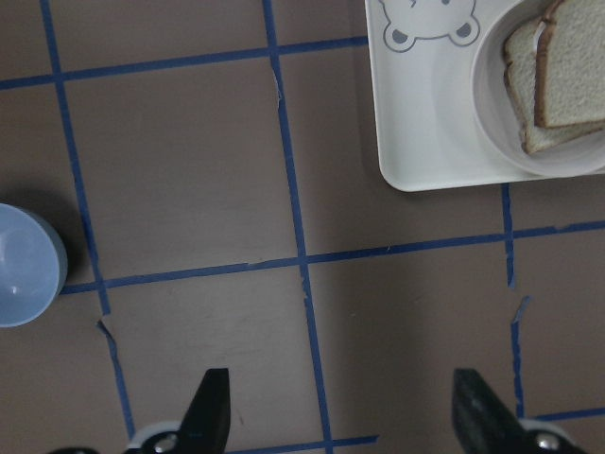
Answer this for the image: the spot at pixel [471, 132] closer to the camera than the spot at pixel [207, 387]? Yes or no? No
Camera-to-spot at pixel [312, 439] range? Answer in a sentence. Its depth is about 0.551 m.
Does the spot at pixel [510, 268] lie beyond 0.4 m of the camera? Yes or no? Yes
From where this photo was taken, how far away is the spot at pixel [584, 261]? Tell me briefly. Roughly 0.505 m.
